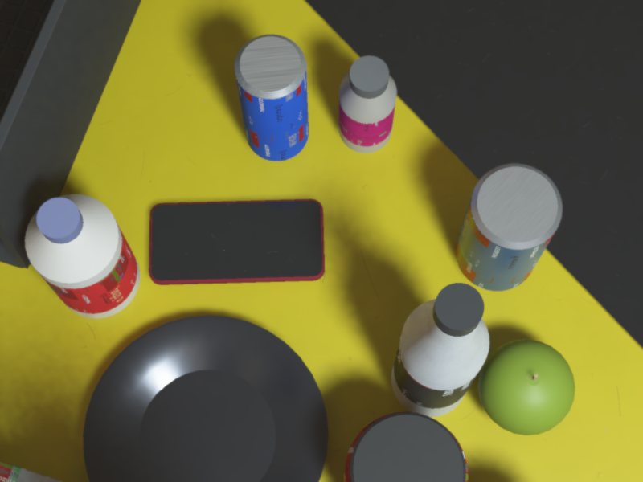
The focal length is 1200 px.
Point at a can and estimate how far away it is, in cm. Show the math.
Pixel: (507, 226)
Edges: (465, 213), (548, 241)
Size in the image = √((548 - 465)² + (241 - 213)²) = 88 px
True size ≈ 6.3 cm
Depth = focal length · true size / size in the image = 1200 · 6.3 / 88 = 85.9 cm
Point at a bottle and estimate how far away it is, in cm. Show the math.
Pixel: (366, 105)
Edges: (339, 103), (395, 105)
Size in the image = √((395 - 339)² + (105 - 103)²) = 56 px
True size ≈ 4.3 cm
Depth = focal length · true size / size in the image = 1200 · 4.3 / 56 = 92.1 cm
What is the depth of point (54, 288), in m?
0.900
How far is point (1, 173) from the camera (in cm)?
81.0
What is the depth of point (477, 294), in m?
0.730
